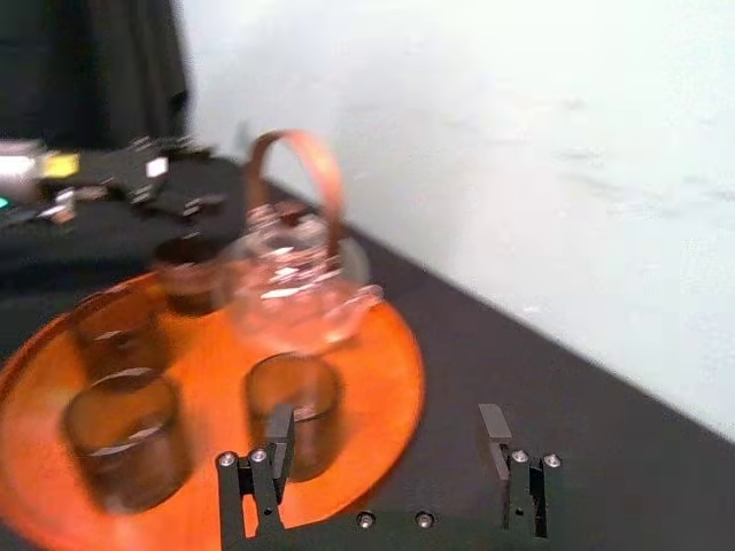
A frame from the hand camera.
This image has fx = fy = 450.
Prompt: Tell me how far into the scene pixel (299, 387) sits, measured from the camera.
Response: 33 cm.

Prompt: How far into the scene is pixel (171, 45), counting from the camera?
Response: 94 cm.

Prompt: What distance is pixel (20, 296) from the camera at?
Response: 46 cm.

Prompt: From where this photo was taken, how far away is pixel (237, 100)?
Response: 84 cm.

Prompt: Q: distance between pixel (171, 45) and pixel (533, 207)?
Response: 88 cm.

